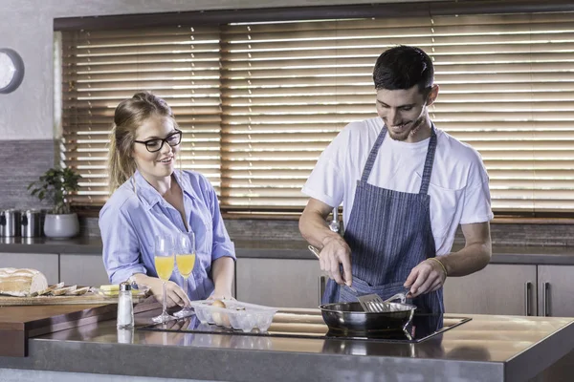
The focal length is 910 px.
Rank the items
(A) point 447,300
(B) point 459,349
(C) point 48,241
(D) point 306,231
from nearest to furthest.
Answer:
(B) point 459,349 → (D) point 306,231 → (A) point 447,300 → (C) point 48,241

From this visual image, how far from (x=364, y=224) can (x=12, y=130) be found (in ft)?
10.4

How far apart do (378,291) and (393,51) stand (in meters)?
0.76

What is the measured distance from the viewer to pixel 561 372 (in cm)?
246

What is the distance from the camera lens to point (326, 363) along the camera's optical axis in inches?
76.4

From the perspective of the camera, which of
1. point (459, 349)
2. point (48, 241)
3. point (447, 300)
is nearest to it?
point (459, 349)

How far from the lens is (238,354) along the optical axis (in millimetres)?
2008

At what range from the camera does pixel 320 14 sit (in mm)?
4891

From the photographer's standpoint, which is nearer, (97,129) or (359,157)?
(359,157)

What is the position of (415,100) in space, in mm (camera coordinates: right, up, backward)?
(387, 272, -2730)

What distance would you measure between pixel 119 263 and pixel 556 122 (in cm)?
269

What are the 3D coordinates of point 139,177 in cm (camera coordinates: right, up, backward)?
(-49, 5, -303)

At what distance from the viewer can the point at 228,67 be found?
511 cm

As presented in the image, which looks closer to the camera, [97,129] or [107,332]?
[107,332]

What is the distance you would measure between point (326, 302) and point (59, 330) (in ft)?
3.40

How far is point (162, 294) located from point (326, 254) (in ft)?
1.68

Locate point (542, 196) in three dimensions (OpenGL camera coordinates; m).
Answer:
(1.32, -0.03, -4.69)

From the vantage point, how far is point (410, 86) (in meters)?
2.70

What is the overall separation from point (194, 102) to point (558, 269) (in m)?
2.22

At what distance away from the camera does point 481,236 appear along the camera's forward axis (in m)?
2.94

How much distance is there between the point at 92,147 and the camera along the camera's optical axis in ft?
17.7

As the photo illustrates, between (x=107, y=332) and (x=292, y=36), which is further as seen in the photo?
(x=292, y=36)

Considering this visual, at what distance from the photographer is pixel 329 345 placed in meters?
2.06
